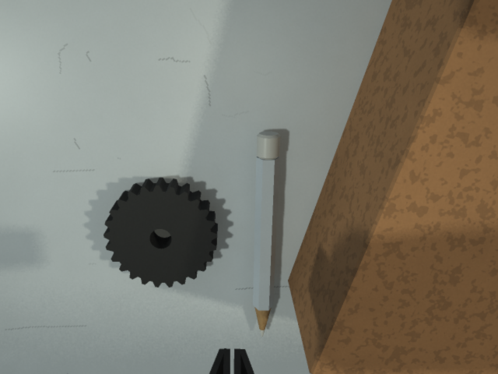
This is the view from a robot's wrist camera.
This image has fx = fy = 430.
Operator: How far does the camera sit from the gear near (156, 249), in mm? Roughly is fine.
Robot: 192 mm.
Operator: what correction lines the end effector up with the gear near (156, 249)? horizontal and vertical
Answer in mm. Roughly is fine.
Robot: 35 mm to the left / 2 mm up.
Operator: How far away from the fingertips is the surface at (486, 186), in mm? Roughly is fine.
Robot: 93 mm.
Operator: If the gripper were to line up with the surface at (482, 31), would it shift left or right?
Robot: Right.
Operator: For alignment with the surface at (21, 48), what lateral step should the arm take, in mm? Roughly is fine.
Robot: 86 mm to the left.
Operator: Say the depth of the surface at (482, 31). Answer in mm. Roughly is fine.
Robot: 113 mm.
Operator: How much farther forward along the gripper's pointing direction is the surface at (21, 48) than the fingertips, in mm? Roughly is fine.
Robot: 80 mm.
